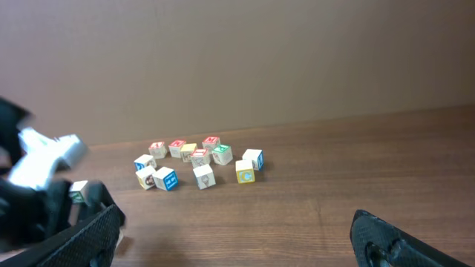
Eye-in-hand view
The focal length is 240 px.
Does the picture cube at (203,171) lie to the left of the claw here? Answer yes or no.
Yes
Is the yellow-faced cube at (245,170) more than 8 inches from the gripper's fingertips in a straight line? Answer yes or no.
Yes
